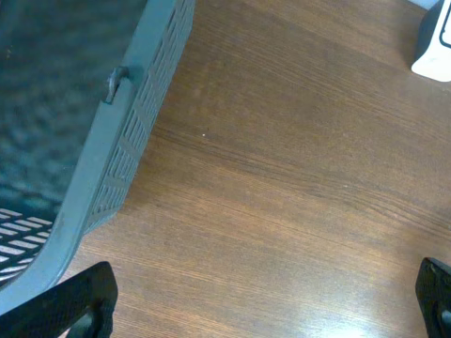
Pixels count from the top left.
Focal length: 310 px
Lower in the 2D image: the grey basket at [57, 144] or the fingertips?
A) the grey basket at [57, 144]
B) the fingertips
B) the fingertips
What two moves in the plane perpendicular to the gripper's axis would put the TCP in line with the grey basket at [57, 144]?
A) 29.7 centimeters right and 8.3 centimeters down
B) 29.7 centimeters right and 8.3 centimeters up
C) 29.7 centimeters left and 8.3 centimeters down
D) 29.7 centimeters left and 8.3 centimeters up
C) 29.7 centimeters left and 8.3 centimeters down
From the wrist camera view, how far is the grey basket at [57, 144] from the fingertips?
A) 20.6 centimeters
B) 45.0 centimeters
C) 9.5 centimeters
B) 45.0 centimeters
